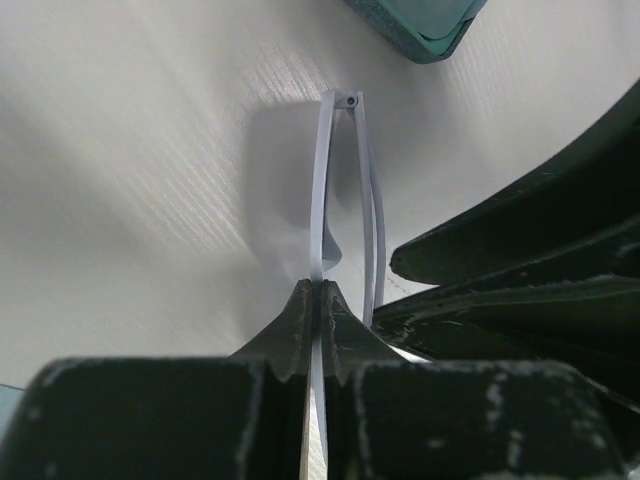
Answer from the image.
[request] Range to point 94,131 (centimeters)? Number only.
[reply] 13.1
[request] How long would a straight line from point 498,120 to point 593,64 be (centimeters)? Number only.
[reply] 7.0
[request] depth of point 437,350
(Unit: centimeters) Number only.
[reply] 12.1
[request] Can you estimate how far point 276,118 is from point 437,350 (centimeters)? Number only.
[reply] 10.3
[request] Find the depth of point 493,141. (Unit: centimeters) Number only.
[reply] 19.4
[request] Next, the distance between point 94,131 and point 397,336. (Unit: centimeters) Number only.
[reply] 12.1
